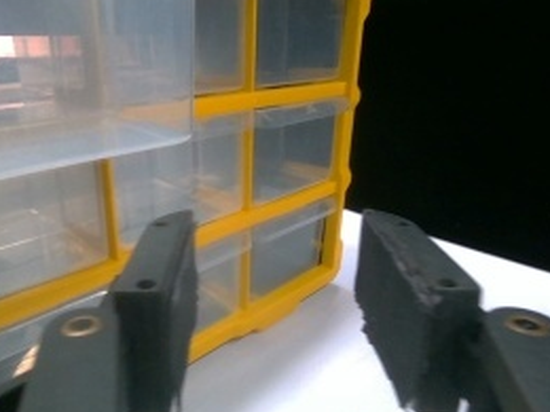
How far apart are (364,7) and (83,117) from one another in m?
0.317

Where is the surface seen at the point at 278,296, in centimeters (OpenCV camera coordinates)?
(0.2, 8.6, 43.6)

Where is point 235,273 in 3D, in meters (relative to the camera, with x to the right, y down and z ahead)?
(-0.034, 0.058, 0.391)

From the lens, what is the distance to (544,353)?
0.217 ft

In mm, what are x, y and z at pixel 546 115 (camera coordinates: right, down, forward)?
(598, -200, 1077)

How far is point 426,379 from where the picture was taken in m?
0.078

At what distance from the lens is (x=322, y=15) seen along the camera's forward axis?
38.2 centimetres

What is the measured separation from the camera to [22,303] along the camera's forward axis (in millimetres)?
241

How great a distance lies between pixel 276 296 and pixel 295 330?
3.6 cm

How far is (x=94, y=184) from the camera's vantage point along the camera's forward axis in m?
0.263

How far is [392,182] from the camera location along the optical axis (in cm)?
136.8

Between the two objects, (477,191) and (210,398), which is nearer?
(210,398)

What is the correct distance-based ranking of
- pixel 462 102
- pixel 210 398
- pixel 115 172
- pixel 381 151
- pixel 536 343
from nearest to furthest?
pixel 536 343 < pixel 115 172 < pixel 210 398 < pixel 462 102 < pixel 381 151

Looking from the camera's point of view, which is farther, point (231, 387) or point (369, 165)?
point (369, 165)

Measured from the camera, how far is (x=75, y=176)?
0.826 ft

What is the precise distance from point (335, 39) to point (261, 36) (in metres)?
0.095

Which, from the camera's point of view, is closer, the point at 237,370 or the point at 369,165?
the point at 237,370

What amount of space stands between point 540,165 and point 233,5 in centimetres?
102.0

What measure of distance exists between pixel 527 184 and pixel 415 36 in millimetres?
459

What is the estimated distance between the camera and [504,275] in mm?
545

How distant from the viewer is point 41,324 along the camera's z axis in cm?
25.1

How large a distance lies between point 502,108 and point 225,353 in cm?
100.3

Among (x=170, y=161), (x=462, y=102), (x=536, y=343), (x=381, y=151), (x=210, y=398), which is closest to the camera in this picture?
(x=536, y=343)
